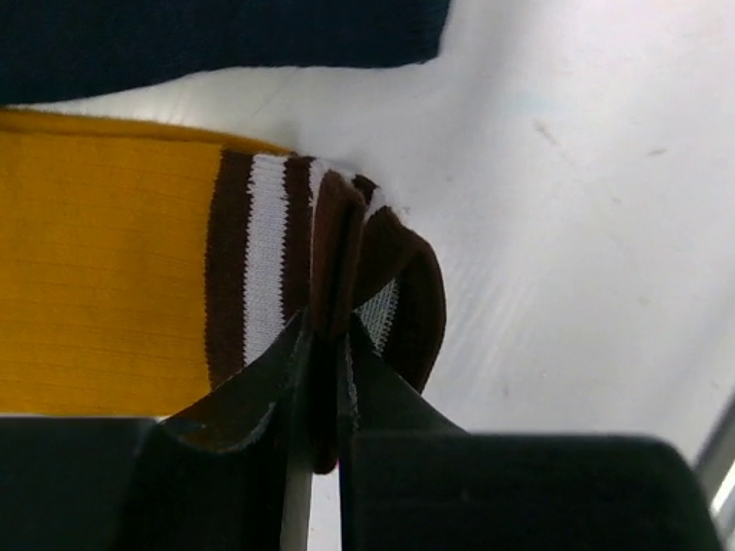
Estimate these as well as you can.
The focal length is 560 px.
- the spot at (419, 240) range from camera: 0.152m
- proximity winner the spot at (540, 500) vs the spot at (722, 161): the spot at (540, 500)
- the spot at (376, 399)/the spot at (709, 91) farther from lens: the spot at (709, 91)
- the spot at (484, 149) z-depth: 0.172m
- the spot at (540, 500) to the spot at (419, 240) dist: 0.121m
